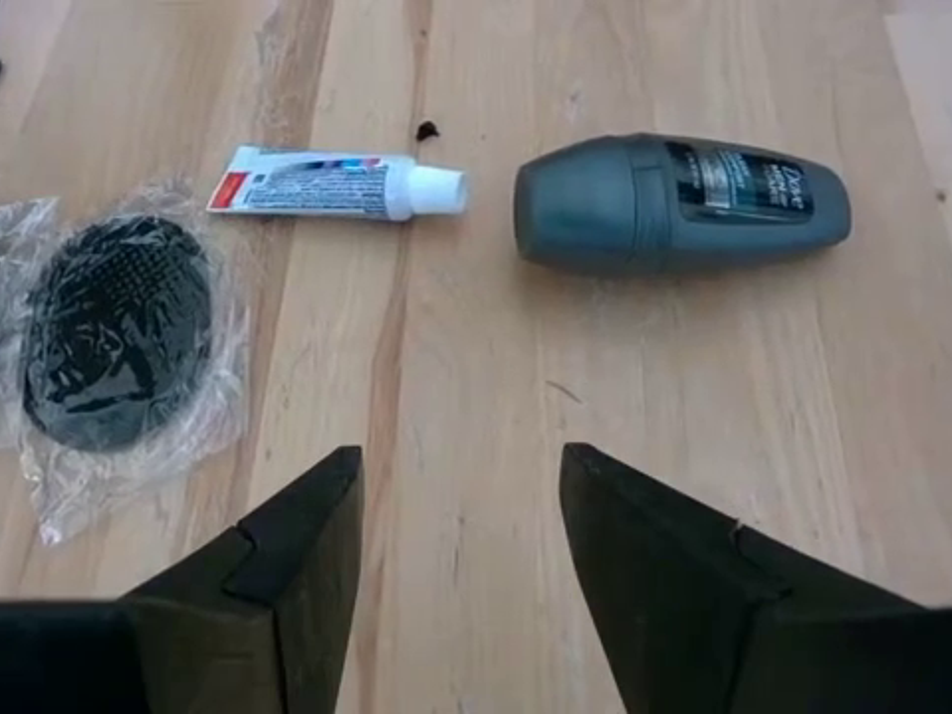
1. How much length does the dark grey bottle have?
about 11.0 cm
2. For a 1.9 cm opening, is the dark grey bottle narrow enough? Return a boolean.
false
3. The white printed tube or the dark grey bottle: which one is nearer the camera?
the dark grey bottle
